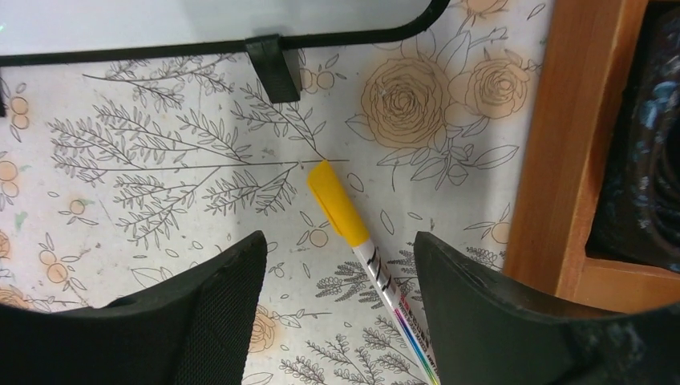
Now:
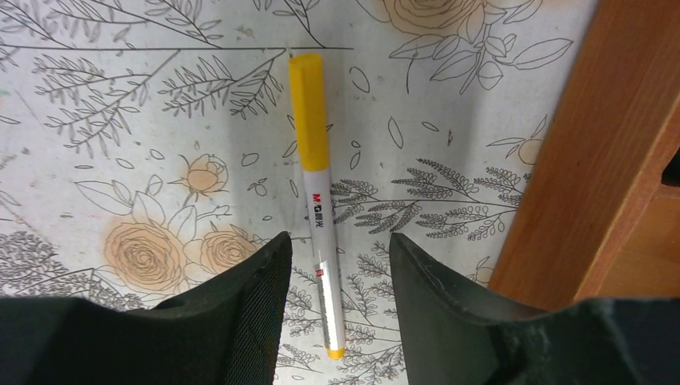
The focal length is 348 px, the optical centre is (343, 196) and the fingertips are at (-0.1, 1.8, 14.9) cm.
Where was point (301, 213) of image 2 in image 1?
[312, 291]
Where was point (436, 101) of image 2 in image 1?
[417, 196]
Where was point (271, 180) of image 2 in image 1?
[287, 263]
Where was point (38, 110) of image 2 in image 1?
[112, 213]
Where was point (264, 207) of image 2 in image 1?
[281, 287]
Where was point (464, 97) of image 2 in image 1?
[439, 192]
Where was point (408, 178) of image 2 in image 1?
[401, 259]
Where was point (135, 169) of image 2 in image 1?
[180, 257]
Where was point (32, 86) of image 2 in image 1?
[111, 196]
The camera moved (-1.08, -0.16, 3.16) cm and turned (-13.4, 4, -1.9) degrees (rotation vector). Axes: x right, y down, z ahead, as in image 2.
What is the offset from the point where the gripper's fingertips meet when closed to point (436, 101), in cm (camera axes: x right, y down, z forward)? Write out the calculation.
In image 1: (417, 196)
Lens distortion: small
With the camera's turn undone = (417, 196) rotated by (13.4, -4, 1.9) degrees = (395, 116)
Disparity in x = 395 − 436 = -41 px
Pixels from centre = 395 − 343 = 52 px
Depth = (focal length × move right − pixels from centre × move ahead) ÷ disparity = (348 × (-1.08) − 52 × 3.16) ÷ (-41) = (-375.84 − 164.32) ÷ (-41) = -540.16 ÷ (-41) = 13.2 cm
Right of the camera = (x − centre x) × depth ÷ focal length = (436 − 343) × 13.2 ÷ 348 = 3.5 cm
Down from the camera = (y − centre y) × depth ÷ focal length = (101 − 196) × 13.2 ÷ 348 = -3.6 cm
Offset = (right, down, depth) − fingertips = (3.5, -3.6, 13.2) − (-0.1, 1.8, 14.9) = (3.6, -5.4, -1.7) cm
Between the fingers? no
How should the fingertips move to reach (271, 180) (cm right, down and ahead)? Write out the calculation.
In image 1: (287, 263)
Lens distortion: small
With the camera's turn undone = (287, 263) rotated by (13.4, -4, 1.9) degrees = (262, 179)
Disparity in x = 262 − 271 = -9 px, too small to triangulate
Depth by eye ≈ 14.7 cm
Right of the camera = (x − centre x) × depth ÷ focal length = (271 − 343) × 14.7 ÷ 348 = -3.0 cm
Down from the camera = (y − centre y) × depth ÷ focal length = (180 − 196) × 14.7 ÷ 348 = -0.7 cm
Offset = (right, down, depth) − fingertips = (-3.0, -0.7, 14.7) − (-0.1, 1.8, 14.9) = (-2.9, -2.5, -0.2) cm
Between the fingers? no
